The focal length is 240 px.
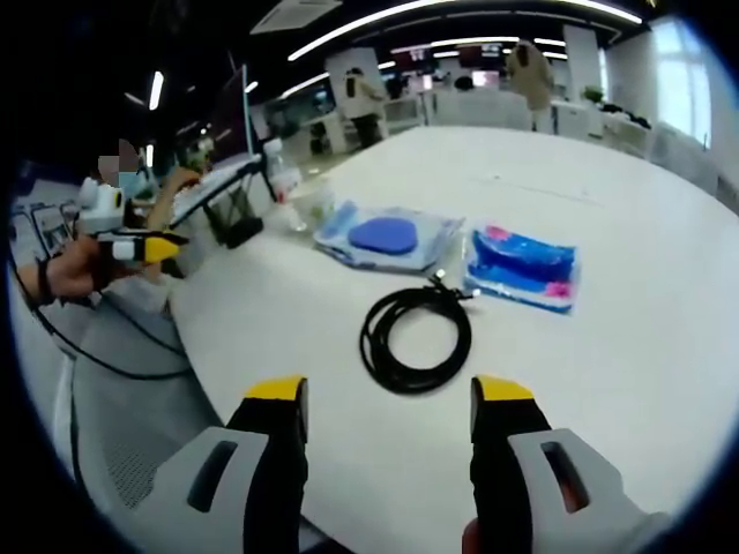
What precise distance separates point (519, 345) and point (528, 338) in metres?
0.012

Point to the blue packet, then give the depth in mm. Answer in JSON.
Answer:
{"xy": [521, 266], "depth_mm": 236}

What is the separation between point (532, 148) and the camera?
0.566 meters

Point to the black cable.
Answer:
[416,337]

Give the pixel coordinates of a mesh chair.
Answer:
[127, 450]

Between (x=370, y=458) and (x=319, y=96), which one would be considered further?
(x=319, y=96)

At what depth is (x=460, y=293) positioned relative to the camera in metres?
0.231

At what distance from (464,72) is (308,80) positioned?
9.204 feet

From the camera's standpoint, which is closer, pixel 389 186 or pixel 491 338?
pixel 491 338

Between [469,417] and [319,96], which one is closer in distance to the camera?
[469,417]

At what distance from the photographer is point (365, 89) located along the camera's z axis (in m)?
2.639

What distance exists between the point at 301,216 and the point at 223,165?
0.454 m

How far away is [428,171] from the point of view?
20.68 inches

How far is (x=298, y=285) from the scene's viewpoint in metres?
0.320

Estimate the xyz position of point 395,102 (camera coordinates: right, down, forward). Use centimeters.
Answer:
(16.8, -205.5, 246.2)

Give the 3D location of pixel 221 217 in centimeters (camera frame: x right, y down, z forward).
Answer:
(-39.0, -13.0, 49.3)

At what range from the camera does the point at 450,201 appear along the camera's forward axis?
0.398 m

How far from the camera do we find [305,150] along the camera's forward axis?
413.1cm

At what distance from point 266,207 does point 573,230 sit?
0.678 meters

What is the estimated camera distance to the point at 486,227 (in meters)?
0.297
